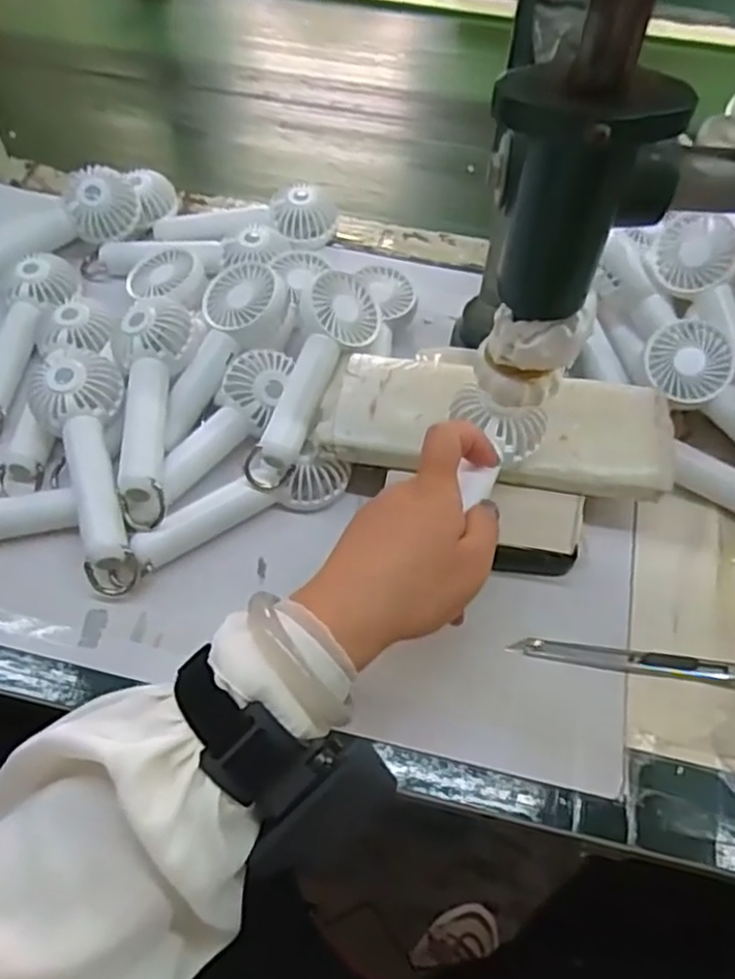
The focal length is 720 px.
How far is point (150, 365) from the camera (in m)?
0.44
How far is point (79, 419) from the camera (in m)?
0.43
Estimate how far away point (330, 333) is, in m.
0.45
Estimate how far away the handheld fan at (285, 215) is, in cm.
59.3
